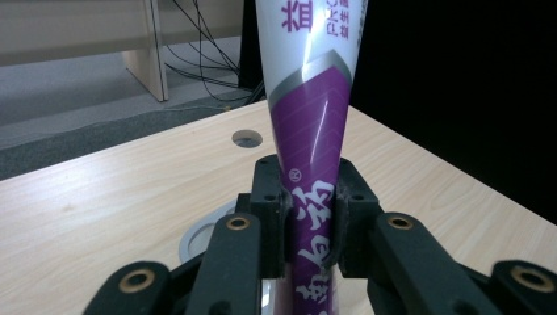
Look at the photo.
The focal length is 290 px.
**Question:** Please report the distance between the lens and pixel (29,184). [metres] Tell me briefly.
**Answer:** The z-distance from the camera to pixel (29,184) is 0.337 meters.

**Question:** Camera-wise, pixel (72,118) or pixel (25,219), which is closer? Tell me briefly.
**Answer:** Of pixel (72,118) and pixel (25,219), the shallower in depth is pixel (25,219).

**Question:** i need the depth for pixel (217,171)
[metres] Tell me briefly.
**Answer:** In this image, the depth of pixel (217,171) is roughly 0.397 meters.

**Question:** Any idea how far pixel (25,219) is from pixel (128,89), in metres? Tell me briefly.
**Answer:** The vector from pixel (25,219) to pixel (128,89) has a length of 1.636 meters.

**Question:** I want to know how far pixel (72,118) is from pixel (192,21). [metres] Tell me briefly.
**Answer:** Taking depth into account, pixel (72,118) and pixel (192,21) are 0.789 meters apart.

**Question:** I need to know which is nearer the camera, pixel (128,89) or pixel (460,180). Tell me briefly.
**Answer:** Measured from the camera, the closer of pixel (128,89) and pixel (460,180) is pixel (460,180).

**Question:** What's the spatial distance between pixel (217,171) and pixel (29,184), in metres? Tell me briefly.
**Answer:** The vector from pixel (217,171) to pixel (29,184) has a length of 0.220 meters.

**Question:** What's the distance from my viewpoint to pixel (192,21), in metres? Tell me briefly.
**Answer:** Seen from the camera, pixel (192,21) lies at a depth of 1.494 meters.

